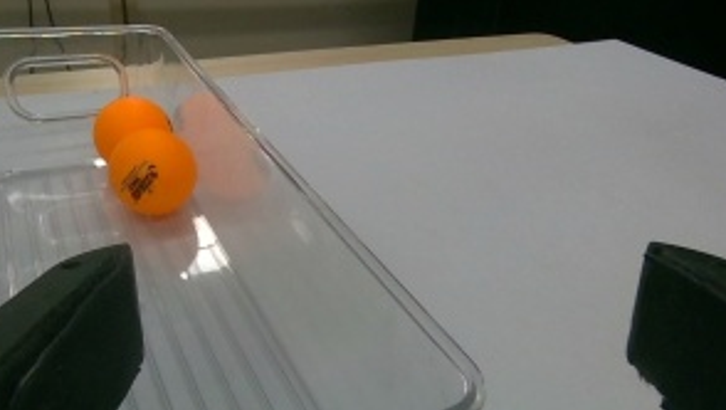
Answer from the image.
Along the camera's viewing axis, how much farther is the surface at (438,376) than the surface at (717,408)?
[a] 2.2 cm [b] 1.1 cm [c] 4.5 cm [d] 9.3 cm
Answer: c
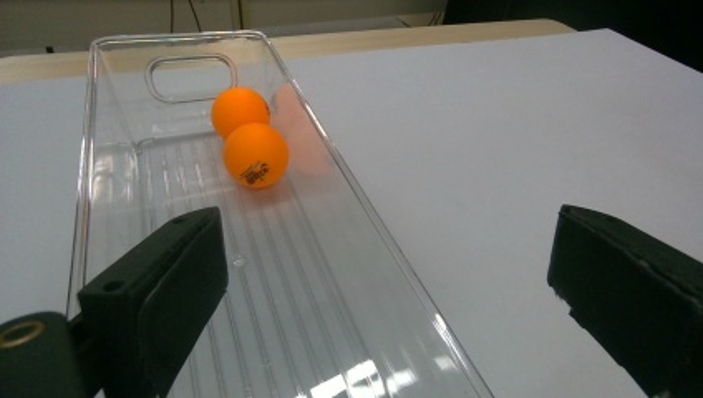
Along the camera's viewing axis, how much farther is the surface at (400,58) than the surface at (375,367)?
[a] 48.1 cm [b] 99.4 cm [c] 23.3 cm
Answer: c
